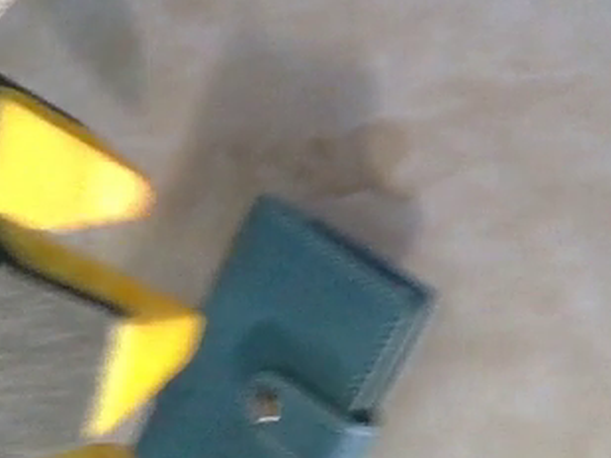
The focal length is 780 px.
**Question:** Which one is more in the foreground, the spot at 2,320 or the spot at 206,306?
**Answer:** the spot at 2,320

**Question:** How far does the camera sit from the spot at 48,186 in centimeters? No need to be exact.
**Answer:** 28 cm

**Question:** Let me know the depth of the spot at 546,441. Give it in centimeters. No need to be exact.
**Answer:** 21 cm

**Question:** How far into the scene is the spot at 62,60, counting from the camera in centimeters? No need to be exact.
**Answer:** 37 cm

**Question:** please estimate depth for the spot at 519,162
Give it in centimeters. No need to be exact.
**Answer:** 23 cm

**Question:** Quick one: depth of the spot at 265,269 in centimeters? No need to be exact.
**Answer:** 26 cm

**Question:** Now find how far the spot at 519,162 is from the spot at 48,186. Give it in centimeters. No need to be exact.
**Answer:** 16 cm

